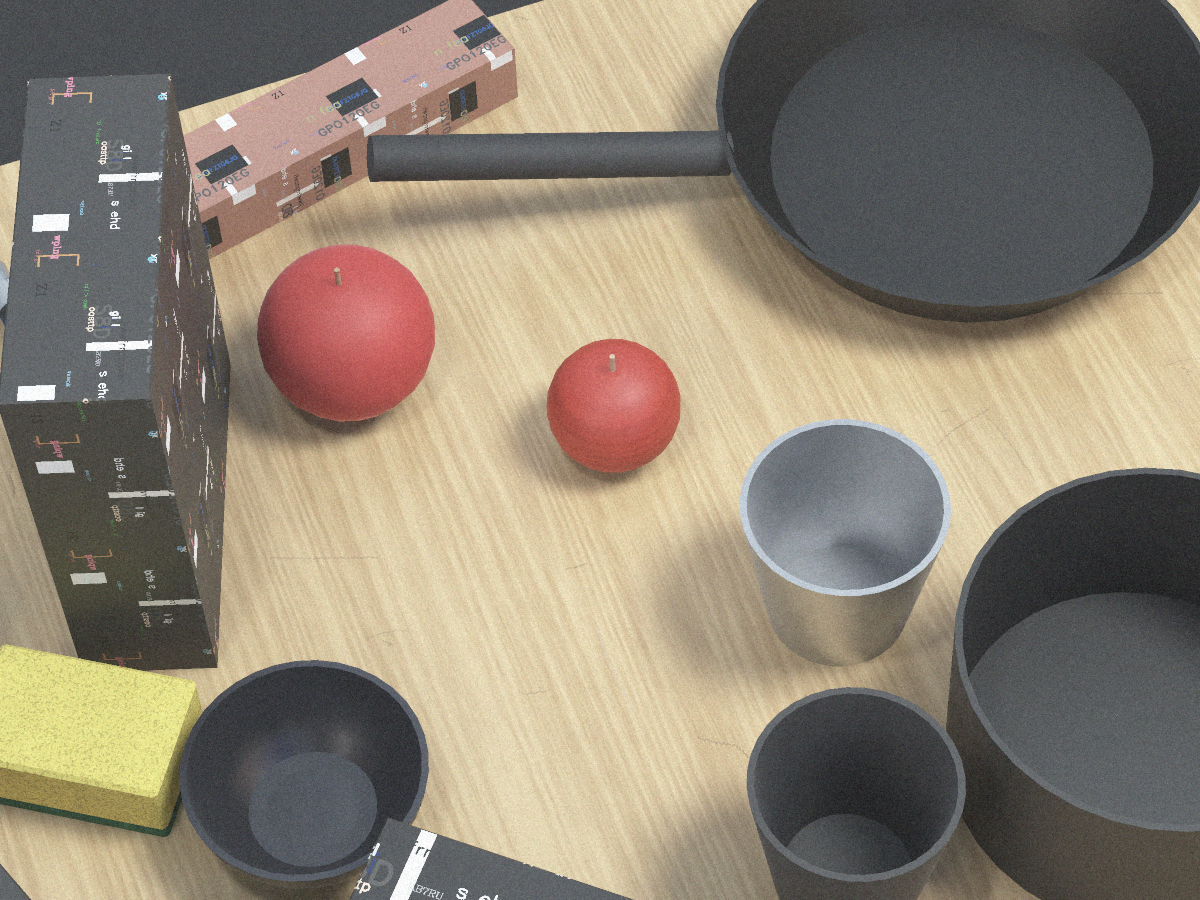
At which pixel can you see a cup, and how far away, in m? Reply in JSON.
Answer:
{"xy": [843, 535], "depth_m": 1.386}

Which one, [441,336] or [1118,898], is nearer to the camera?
[1118,898]

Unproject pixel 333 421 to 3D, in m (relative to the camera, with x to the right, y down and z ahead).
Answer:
(-0.123, -0.013, 1.441)

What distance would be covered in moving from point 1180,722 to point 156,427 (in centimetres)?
45.9

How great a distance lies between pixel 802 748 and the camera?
4.185 ft

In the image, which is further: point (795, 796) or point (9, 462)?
point (9, 462)

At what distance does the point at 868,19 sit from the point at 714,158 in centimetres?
14.3

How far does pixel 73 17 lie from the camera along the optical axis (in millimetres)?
2397

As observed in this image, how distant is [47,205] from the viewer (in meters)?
1.250

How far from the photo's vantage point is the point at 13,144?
232.7cm

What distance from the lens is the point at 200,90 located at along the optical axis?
2.353m

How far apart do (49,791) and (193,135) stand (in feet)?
1.139

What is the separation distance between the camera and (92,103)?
4.197ft

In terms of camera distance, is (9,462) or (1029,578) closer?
(1029,578)

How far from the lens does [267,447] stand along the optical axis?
1434 mm

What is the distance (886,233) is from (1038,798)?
0.357 meters

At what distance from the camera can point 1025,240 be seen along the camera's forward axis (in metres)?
1.486

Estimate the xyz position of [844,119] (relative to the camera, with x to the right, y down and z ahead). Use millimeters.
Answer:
(120, -163, 1530)
